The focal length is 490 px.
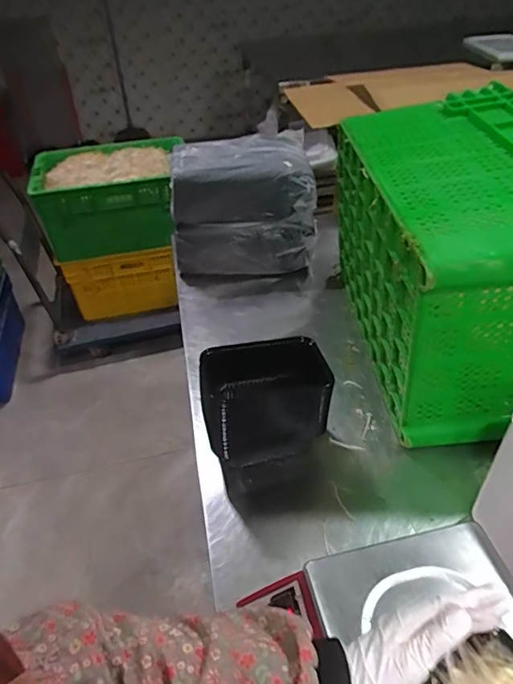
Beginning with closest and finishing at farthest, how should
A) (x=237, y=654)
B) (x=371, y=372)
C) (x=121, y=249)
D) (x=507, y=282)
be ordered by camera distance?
(x=237, y=654) → (x=507, y=282) → (x=371, y=372) → (x=121, y=249)

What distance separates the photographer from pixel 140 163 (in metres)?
2.004

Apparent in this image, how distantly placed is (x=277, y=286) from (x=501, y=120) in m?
0.561

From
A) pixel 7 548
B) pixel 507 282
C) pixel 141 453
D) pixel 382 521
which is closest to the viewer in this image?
pixel 507 282

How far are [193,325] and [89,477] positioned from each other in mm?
903

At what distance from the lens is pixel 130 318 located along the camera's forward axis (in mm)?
2070

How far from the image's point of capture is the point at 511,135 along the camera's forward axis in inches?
31.18

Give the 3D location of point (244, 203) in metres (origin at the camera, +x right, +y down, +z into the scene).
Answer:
(-0.028, -0.308, 1.102)

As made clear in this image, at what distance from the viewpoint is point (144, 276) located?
6.841ft

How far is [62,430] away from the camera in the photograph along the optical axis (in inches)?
71.00

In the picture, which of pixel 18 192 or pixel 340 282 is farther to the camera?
pixel 18 192

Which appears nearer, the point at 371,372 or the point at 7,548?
the point at 371,372

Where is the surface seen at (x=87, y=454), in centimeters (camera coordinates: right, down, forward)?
(-60.2, 39.9, 175.6)

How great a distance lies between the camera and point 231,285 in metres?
1.187

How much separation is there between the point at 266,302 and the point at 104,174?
113.9 centimetres

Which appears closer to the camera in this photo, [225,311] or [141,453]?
[225,311]

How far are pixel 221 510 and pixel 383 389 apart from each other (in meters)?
0.363

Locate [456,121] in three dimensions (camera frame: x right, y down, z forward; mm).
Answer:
(360, -397, 888)

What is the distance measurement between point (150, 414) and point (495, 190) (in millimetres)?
1481

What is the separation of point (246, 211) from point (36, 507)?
1.213 m

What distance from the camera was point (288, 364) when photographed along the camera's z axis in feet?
2.583

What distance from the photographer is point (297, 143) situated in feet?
3.975

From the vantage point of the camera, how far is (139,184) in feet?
5.870
